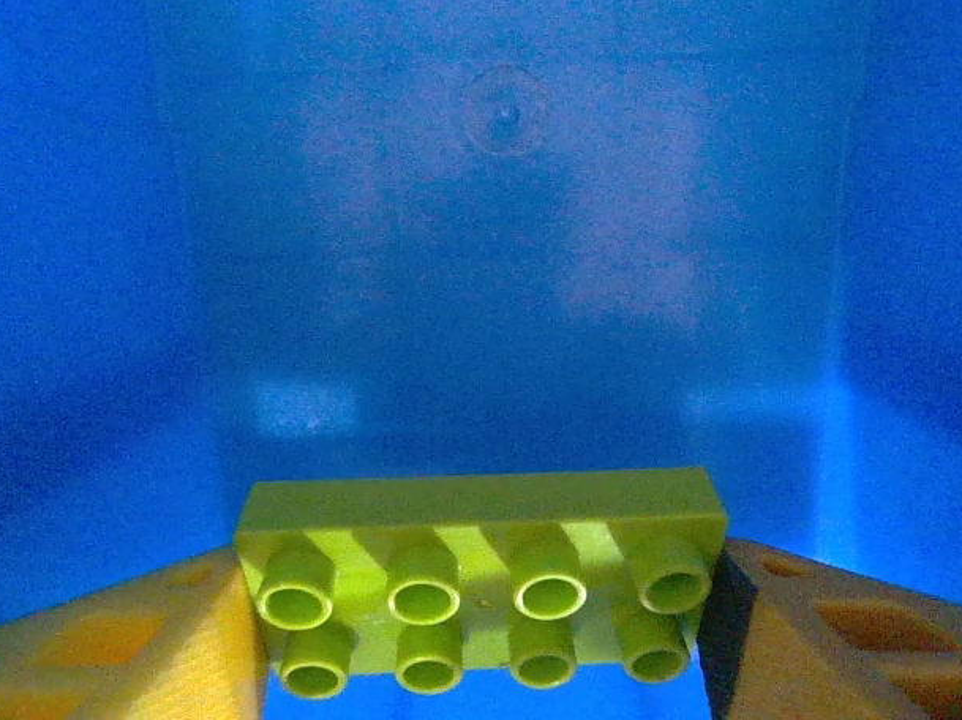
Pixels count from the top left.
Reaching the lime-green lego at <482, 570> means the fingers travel 0.1 centimetres to the left, 0.7 centimetres up and 0.5 centimetres back.
